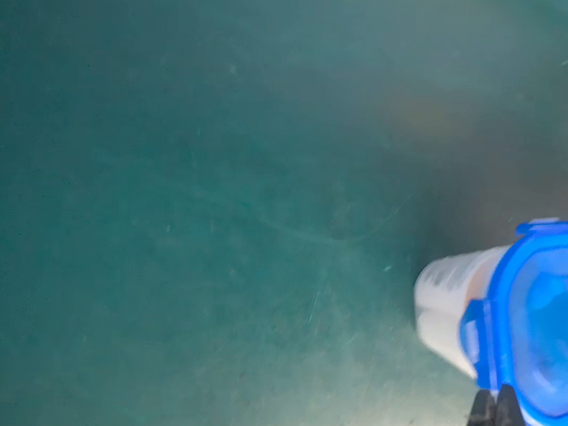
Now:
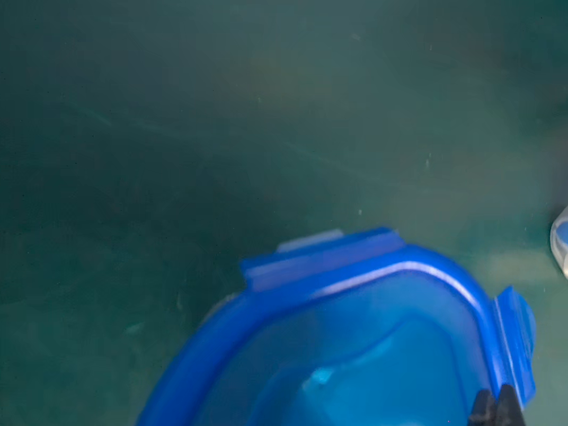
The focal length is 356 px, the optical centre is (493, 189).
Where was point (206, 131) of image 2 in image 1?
[432, 154]
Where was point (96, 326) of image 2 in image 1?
[372, 261]
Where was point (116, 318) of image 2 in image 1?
[380, 259]
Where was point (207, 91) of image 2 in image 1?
[435, 129]
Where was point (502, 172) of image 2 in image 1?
out of view
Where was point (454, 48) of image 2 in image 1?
out of view
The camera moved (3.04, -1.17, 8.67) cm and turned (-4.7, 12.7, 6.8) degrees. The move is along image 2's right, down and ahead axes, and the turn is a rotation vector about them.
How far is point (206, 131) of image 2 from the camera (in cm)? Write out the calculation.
Match in image 1: (432, 154)
Lens distortion: small
Without the rotation = (432, 154) rotated by (4.7, -12.7, -6.8) degrees = (339, 134)
Parallax in x = 339 - 206 = 133 px
Pixels from centre = 339 - 493 = -154 px
Depth = (focal length · move right - pixels from centre · move ahead) / parallax = (356 · 3.04 - (-154) · 8.67) / 133 = (1082.24 - (-1335.18)) / 133 = 2417.42 / 133 = 18.2 cm
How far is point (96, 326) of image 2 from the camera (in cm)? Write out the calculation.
Match in image 1: (372, 261)
Lens distortion: small, but non-square pixels can throw off triangulation
Depth by eye ≈ 15.0 cm
